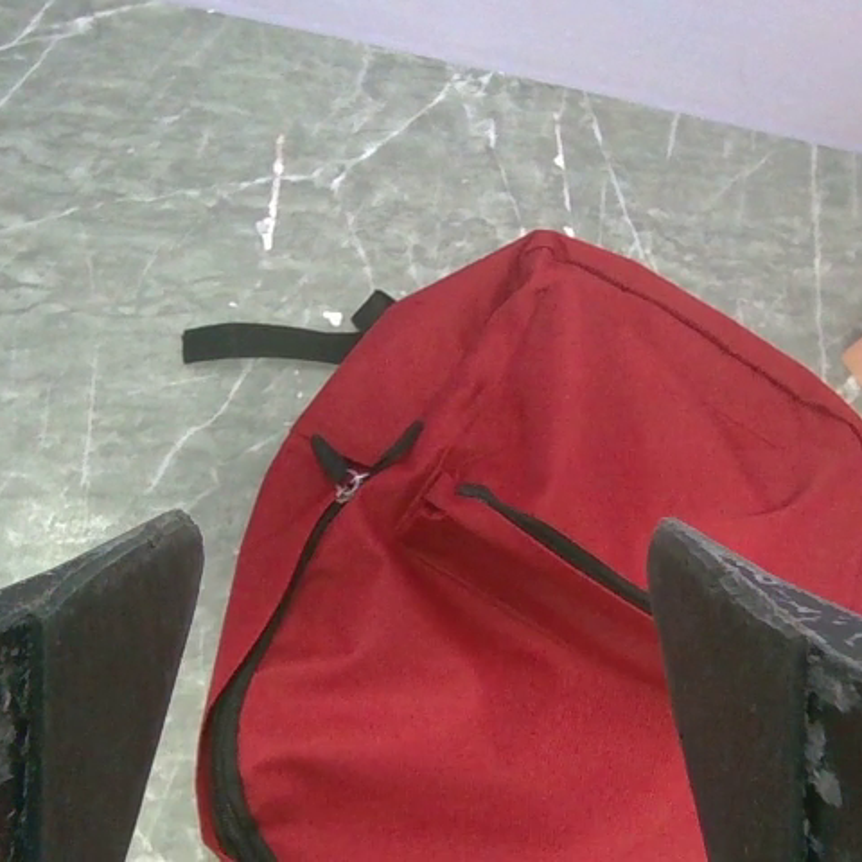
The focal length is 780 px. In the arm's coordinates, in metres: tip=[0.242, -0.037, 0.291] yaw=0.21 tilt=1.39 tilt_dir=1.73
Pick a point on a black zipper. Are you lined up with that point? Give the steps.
Black zipper: at (548, 537)
Where the gripper would land if it went straight down: (297, 702)
Offset right in the picture ≈ 0.100 m
Offset up in the picture ≈ 0.070 m
Picture right, in the arm's axes = (cos(yaw), sin(yaw)) = (cos(0.21), sin(0.21)) = (0.978, 0.208)
Picture up, in the arm's axes = (-sin(yaw), cos(yaw)) = (-0.208, 0.978)
Move = offset right × picture right + offset up × picture up = 0.100 × (0.978, 0.208) + 0.070 × (-0.208, 0.978) = (0.083, 0.089) m
New position = tip + move = (0.242, -0.037) + (0.083, 0.089) = (0.325, 0.052) m
Length of the move = √(0.083² + 0.089²) = 0.122 m
Lined up (within 0.02 m)? 0.122 ≥ 0.02, so no
